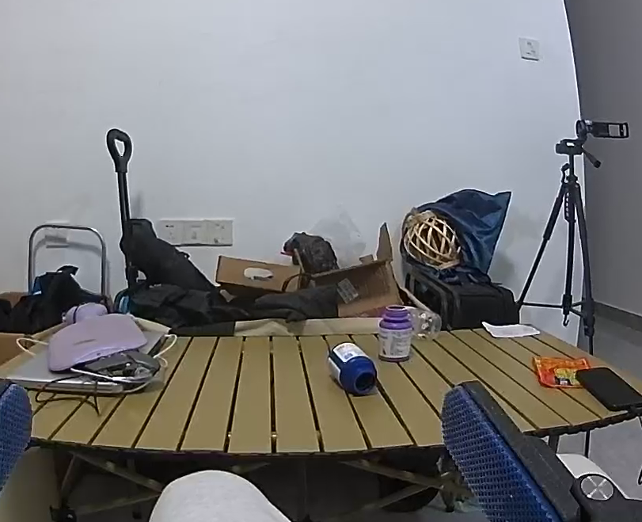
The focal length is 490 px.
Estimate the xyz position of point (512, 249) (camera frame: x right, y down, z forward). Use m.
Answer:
(0.721, -0.036, 1.731)

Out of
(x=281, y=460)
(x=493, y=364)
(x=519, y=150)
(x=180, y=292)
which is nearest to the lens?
(x=281, y=460)

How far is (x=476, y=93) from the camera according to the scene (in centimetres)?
165.8

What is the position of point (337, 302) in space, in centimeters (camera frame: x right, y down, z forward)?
(4.0, 9.8, 115.5)

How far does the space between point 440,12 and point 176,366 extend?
152.5cm

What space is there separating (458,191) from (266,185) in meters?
0.64

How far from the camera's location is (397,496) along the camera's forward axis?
27.55 inches

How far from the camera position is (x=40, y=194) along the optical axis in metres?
1.48

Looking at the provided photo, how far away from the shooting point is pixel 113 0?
1.45m

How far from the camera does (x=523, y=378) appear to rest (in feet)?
2.62

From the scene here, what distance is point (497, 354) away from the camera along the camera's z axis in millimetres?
930

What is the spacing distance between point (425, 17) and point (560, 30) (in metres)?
0.63

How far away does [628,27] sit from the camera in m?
2.34

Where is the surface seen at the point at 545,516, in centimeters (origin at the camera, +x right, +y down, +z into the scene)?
(4.3, 4.6, 7.4)

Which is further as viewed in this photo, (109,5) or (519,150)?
(519,150)

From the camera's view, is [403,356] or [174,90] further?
[174,90]

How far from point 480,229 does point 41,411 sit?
4.302 feet

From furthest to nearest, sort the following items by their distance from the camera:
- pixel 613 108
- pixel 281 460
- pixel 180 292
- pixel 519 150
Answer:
pixel 613 108 → pixel 519 150 → pixel 180 292 → pixel 281 460

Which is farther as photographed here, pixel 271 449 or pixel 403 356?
pixel 403 356

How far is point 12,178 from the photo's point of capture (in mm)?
1458

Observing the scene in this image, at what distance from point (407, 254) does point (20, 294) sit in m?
1.27

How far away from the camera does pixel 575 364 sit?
829mm

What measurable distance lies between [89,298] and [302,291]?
2.230 ft
